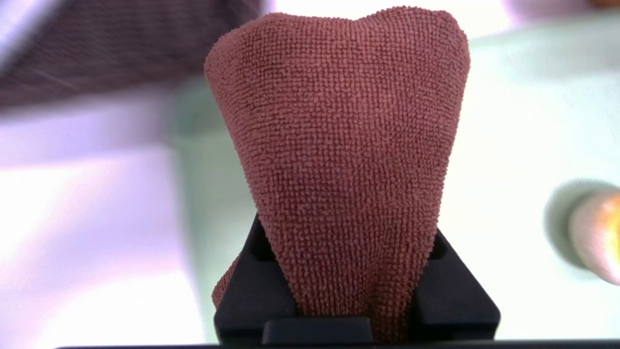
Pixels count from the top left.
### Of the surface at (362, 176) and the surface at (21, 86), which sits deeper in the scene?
The surface at (21, 86)

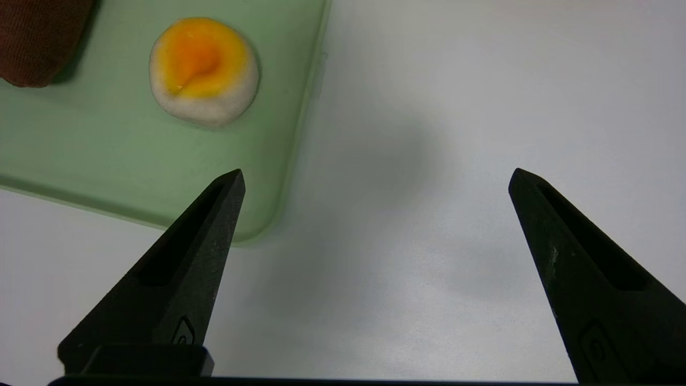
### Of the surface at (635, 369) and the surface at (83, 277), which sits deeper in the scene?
The surface at (83, 277)

